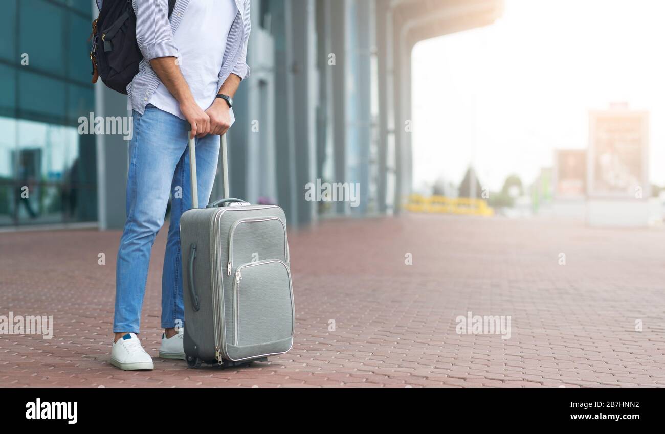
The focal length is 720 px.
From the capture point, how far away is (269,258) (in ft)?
10.6

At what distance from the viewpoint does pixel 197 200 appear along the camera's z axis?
131 inches

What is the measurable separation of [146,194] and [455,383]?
160cm

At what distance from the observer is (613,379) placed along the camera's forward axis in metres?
3.33

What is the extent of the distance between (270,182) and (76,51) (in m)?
6.50

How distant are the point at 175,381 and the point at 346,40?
94.9 ft

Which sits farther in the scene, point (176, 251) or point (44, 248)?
point (44, 248)

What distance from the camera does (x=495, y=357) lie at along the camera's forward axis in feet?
12.5

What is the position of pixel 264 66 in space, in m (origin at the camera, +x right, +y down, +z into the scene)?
(-2.00, -4.42, 21.08)

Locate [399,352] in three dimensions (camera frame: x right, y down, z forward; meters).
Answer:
(0.36, 0.73, 3.90)

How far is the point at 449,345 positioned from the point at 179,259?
65.4 inches

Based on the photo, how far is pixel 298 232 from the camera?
18.7 meters

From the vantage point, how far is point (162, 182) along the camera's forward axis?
129 inches

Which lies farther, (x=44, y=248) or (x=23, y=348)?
(x=44, y=248)

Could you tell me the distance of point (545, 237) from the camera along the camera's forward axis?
1741 centimetres

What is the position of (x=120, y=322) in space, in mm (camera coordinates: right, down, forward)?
(-955, 476, 3250)

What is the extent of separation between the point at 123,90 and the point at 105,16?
341mm

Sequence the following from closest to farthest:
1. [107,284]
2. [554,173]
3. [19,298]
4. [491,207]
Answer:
[19,298]
[107,284]
[554,173]
[491,207]

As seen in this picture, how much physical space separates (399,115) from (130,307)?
3872 cm

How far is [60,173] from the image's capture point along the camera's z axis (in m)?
19.7

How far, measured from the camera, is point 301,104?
826 inches

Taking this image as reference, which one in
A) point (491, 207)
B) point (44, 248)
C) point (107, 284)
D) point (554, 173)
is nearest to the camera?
point (107, 284)

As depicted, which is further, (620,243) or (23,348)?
(620,243)
